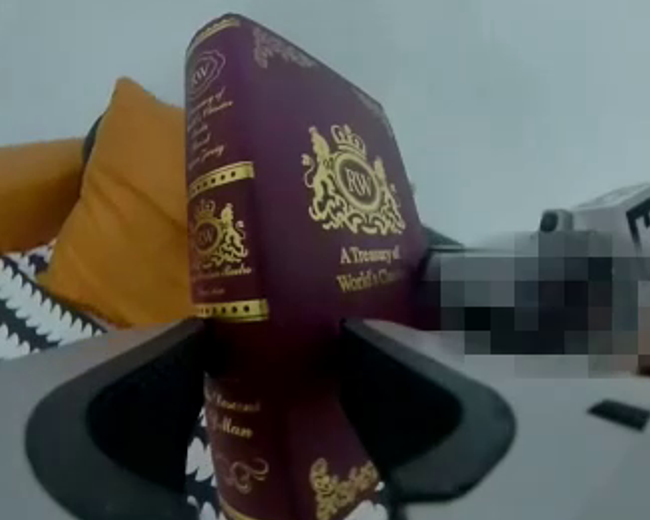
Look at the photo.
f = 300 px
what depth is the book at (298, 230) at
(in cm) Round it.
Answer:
~12 centimeters
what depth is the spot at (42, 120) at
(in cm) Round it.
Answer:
~45 centimeters
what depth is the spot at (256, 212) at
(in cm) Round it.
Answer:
~11 centimeters
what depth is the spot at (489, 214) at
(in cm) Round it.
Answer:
~65 centimeters
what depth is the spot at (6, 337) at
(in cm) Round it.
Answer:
~29 centimeters
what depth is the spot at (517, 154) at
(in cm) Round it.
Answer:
~59 centimeters
